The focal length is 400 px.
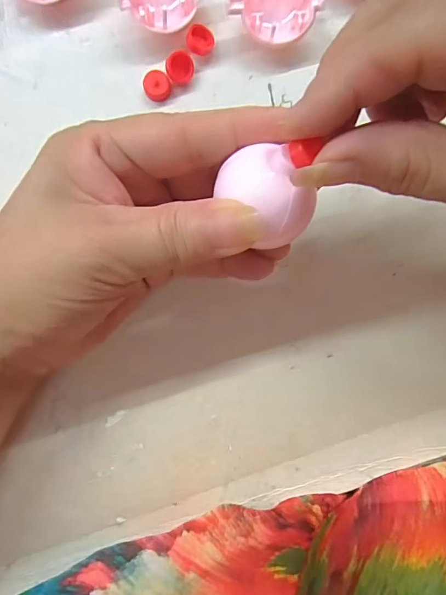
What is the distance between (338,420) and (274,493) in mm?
50

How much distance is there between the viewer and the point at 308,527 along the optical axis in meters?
0.173

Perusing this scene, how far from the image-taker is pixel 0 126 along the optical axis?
0.181m

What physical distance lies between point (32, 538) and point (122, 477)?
5.4 centimetres

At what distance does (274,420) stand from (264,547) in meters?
0.056

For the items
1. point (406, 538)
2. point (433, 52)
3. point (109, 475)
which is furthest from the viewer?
point (109, 475)

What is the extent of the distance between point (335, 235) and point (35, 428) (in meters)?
0.170

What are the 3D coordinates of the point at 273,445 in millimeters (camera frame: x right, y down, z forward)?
(25, 74, 203)

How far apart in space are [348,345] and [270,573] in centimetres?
10.4

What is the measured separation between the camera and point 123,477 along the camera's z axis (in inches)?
7.81

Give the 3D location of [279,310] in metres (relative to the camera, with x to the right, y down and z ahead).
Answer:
(0.028, 0.006, 0.200)

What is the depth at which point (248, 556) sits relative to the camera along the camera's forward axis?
6.43 inches

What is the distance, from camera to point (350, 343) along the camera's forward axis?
0.202 m

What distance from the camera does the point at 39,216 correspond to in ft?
0.417

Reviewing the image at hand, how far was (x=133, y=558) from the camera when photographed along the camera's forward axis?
0.569 ft

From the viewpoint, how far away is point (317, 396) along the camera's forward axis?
201 millimetres

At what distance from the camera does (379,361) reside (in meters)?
0.203

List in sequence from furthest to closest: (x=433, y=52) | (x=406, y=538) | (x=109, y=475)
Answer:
(x=109, y=475), (x=406, y=538), (x=433, y=52)

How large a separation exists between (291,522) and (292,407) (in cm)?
5.0

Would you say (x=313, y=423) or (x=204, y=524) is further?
(x=313, y=423)

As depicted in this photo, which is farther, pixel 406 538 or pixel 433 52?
pixel 406 538

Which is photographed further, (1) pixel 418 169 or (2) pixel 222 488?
(2) pixel 222 488

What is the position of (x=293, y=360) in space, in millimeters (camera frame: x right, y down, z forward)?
(35, 31, 201)
